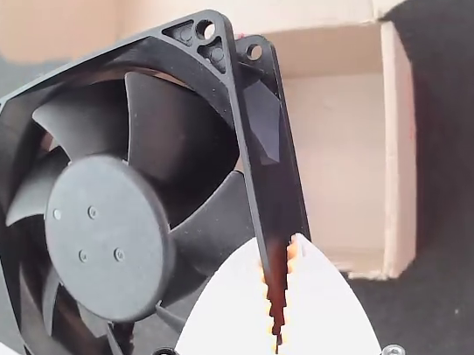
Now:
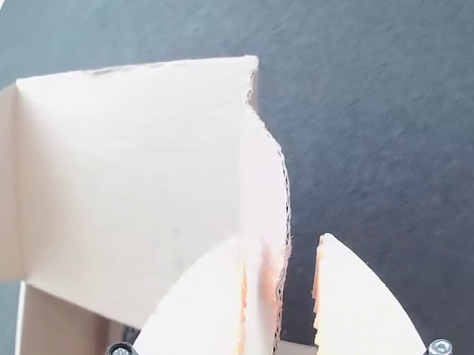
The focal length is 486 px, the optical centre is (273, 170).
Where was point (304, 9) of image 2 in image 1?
out of view
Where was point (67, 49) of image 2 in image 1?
out of view
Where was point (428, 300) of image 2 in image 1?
out of view
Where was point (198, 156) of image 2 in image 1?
out of view
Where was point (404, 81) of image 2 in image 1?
out of view
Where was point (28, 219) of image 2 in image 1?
out of view
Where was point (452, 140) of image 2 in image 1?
out of view
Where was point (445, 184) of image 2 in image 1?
out of view
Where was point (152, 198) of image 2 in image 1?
out of view
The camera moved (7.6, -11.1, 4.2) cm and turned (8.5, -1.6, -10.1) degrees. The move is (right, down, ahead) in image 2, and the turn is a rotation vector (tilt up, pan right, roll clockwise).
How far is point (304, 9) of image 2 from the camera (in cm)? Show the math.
In image 1: out of view, so can't triangulate
Estimated depth ≈ 34.1 cm
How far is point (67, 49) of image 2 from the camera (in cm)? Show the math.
In image 1: out of view, so can't triangulate
Estimated depth ≈ 44.2 cm
